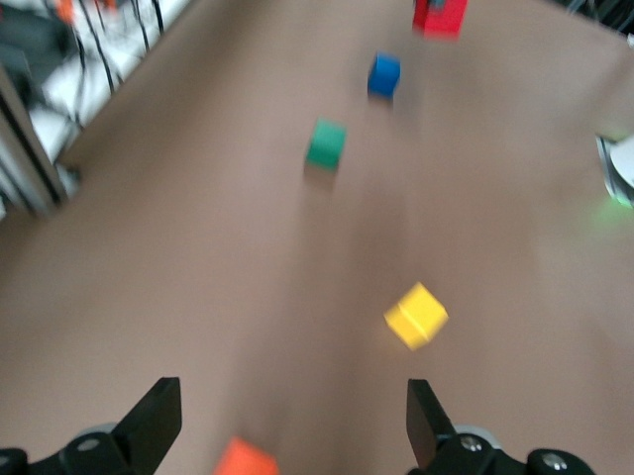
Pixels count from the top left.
- What gripper opening do I need for the block near column 329, row 134?
a: 2 inches
b: 4 inches
- a: 2 inches
- How wide is the blue cube near column 383, row 78 from the gripper's point of view?
a: 4 inches
b: 2 inches
- b: 2 inches
- So how long's the block near column 329, row 134?
a: 1 inch
b: 2 inches
c: 4 inches
d: 3 inches
- d: 3 inches
- What's the actual width across the yellow cube near column 419, row 316?
a: 1 inch
b: 3 inches
- b: 3 inches
- I want to know how far the yellow cube near column 419, row 316 is from the camera.
a: 58 inches
b: 34 inches
c: 20 inches
d: 100 inches
- c: 20 inches
